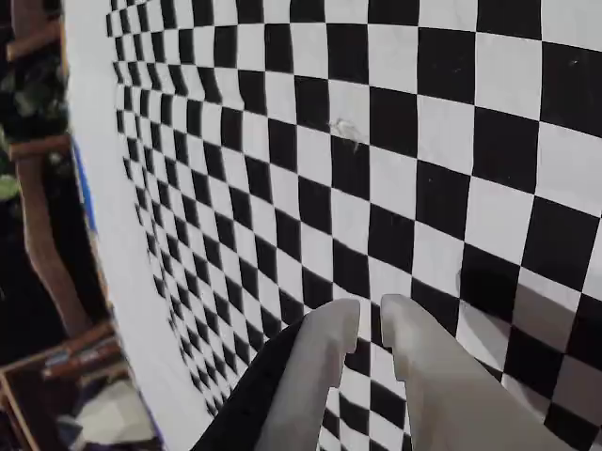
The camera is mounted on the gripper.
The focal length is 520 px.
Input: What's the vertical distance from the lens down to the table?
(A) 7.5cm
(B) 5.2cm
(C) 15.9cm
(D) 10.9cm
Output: (D) 10.9cm
